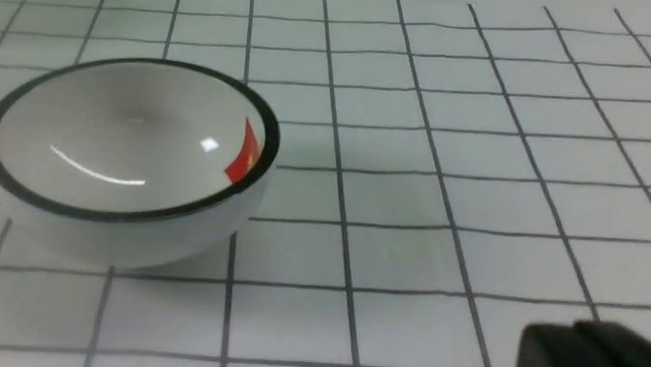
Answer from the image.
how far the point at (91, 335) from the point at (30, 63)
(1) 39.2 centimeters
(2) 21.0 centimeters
(2) 21.0 centimeters

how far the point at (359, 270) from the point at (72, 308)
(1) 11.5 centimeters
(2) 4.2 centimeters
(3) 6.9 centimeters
(1) 11.5 centimeters

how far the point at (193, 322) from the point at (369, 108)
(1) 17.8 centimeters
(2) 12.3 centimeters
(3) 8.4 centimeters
(1) 17.8 centimeters

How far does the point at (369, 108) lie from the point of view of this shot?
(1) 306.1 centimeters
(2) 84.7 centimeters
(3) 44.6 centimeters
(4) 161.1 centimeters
(3) 44.6 centimeters

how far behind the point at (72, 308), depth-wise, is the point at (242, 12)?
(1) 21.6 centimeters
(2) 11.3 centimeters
(1) 21.6 centimeters

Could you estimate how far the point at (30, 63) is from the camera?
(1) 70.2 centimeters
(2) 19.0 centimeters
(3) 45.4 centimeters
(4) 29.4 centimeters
(3) 45.4 centimeters

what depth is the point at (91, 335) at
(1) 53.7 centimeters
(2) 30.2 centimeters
(2) 30.2 centimeters

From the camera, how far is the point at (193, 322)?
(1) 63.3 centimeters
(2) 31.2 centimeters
(2) 31.2 centimeters

